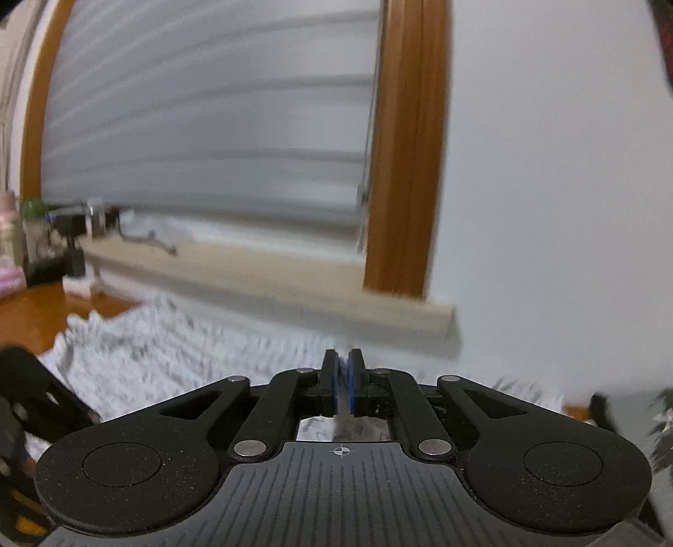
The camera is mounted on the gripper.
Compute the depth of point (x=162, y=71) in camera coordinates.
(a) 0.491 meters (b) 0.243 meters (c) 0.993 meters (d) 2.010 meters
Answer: (a)
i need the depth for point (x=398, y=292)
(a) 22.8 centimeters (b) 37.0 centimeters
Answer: (b)
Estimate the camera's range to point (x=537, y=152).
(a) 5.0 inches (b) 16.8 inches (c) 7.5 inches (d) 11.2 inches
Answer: (d)
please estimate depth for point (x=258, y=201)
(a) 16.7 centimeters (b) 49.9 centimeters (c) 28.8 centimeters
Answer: (b)
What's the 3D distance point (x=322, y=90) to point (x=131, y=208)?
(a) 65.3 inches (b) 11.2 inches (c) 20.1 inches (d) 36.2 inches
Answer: (c)
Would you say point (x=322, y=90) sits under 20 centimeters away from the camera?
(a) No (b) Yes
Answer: (a)
